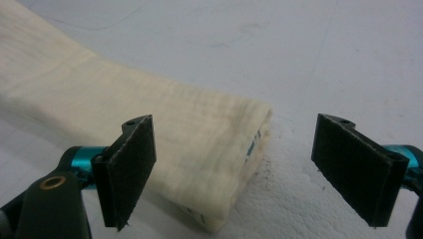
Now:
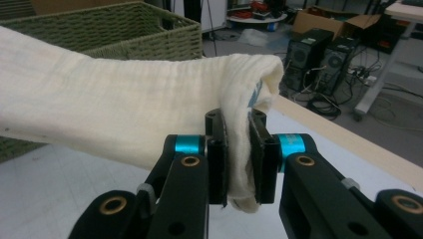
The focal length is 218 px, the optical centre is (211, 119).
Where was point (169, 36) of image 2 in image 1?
out of view
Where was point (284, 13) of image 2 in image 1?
out of view
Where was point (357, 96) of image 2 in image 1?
out of view
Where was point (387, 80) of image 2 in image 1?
out of view
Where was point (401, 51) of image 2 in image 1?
out of view
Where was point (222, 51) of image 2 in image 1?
out of view
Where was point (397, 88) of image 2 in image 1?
out of view
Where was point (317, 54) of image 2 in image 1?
out of view
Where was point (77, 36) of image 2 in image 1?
out of view
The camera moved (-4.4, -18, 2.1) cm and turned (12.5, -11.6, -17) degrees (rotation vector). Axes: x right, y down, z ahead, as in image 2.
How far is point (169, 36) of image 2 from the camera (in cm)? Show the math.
Match in image 1: out of view, so can't triangulate
Depth by eye: about 37.9 cm
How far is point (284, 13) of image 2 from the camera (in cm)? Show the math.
Match in image 1: out of view, so can't triangulate
Depth by eye: about 279.6 cm
